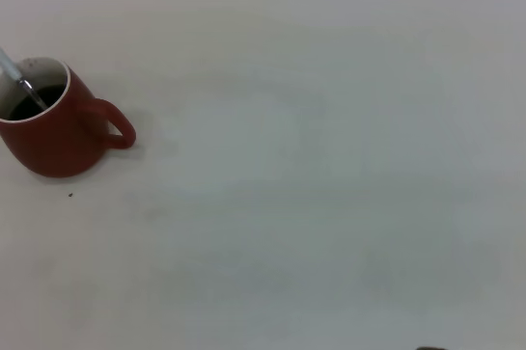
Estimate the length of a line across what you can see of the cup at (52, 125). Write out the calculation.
True span ≈ 9.9 cm
Edge pixels: (21, 163), (85, 87)
Span in pixels = √((85 - 21)² + (163 - 87)²) = 99 px
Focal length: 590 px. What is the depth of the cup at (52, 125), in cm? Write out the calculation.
Distance from the camera = focal length · true span / span in pixels = 590 · 9.9 / 99 = 59.0 cm
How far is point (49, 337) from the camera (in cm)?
50.5
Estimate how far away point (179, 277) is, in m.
0.524
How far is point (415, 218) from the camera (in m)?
0.537
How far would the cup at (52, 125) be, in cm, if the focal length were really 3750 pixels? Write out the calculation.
Distance from the camera = focal length · true span / span in pixels = 3750 · 9.9 / 99 = 375.0 cm
